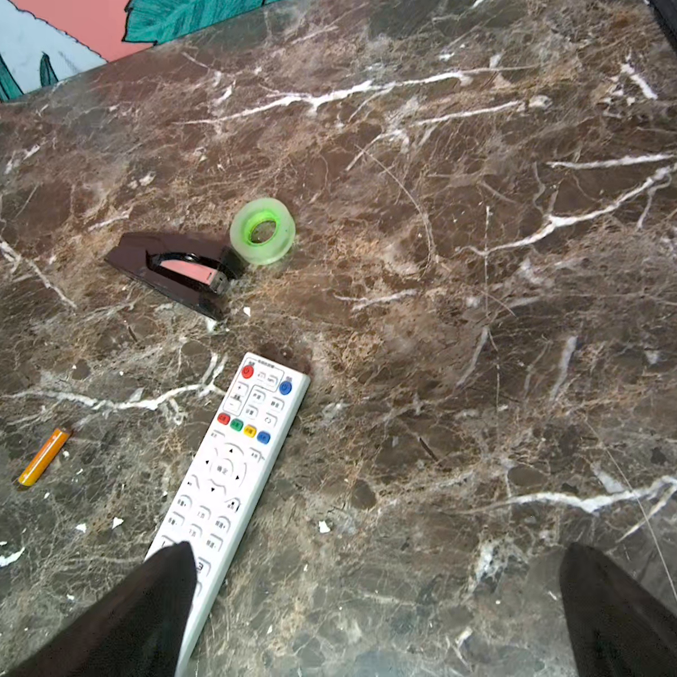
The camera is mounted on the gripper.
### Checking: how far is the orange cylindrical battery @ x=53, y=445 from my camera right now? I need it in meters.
0.283 meters from the camera.

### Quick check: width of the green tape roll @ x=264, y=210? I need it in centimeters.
roughly 5.0 centimeters

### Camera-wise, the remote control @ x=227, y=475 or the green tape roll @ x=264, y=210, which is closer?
The remote control is closer to the camera.

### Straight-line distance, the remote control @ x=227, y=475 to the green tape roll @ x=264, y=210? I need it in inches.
It's about 7.5 inches.

